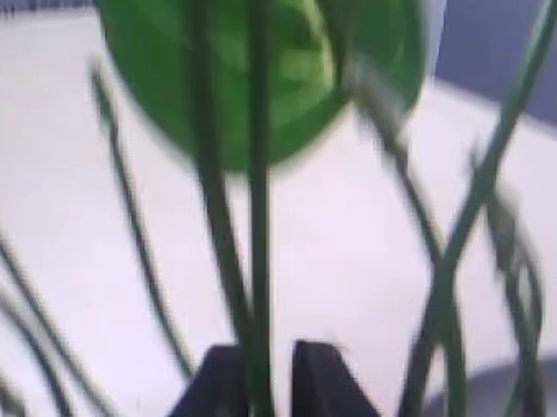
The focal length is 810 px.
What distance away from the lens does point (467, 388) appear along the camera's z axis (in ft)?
1.12

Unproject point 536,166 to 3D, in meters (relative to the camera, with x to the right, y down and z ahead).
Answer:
(0.181, -0.030, 0.570)

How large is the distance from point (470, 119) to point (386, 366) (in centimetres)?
34.1

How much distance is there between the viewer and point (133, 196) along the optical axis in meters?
0.49

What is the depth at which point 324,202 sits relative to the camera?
499 mm

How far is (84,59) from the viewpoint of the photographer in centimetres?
70.8

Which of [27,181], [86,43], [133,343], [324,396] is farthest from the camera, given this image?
[86,43]

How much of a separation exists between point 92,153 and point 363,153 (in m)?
0.19

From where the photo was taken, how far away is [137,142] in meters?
0.56

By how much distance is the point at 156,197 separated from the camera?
490 mm

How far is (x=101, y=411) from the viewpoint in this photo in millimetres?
322

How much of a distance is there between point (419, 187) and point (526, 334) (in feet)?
0.52

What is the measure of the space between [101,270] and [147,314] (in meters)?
0.05

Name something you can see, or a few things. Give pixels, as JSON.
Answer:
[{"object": "green stem", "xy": [260, 189]}]

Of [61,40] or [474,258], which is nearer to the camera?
[474,258]

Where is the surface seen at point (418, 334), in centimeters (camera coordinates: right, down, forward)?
(6.5, 5.9, 38.1)

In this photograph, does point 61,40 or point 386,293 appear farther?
point 61,40

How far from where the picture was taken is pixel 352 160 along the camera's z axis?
0.56m
